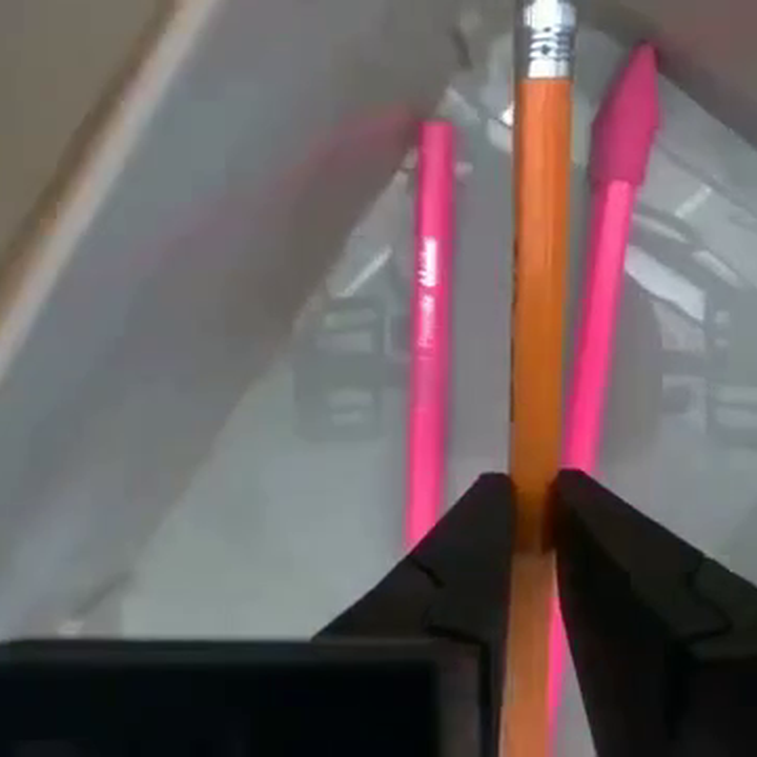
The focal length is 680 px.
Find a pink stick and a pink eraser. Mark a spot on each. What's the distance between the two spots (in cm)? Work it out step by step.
Pink stick: at (430, 360), depth ≈ 13.8 cm
Pink eraser: at (625, 118), depth ≈ 12.5 cm
Difference in the image plane ≈ 5.7 cm
Depth difference = 13.8 - 12.5 = 1.3 cm
Total distance = √(difference in the image plane² + depth difference²) = √(5.7² + 1.3²) = 5.8 cm
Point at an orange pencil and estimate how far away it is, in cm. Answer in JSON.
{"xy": [551, 106], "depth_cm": 7.8}
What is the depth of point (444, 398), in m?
0.142
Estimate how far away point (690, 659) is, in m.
0.057
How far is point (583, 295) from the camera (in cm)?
13.7
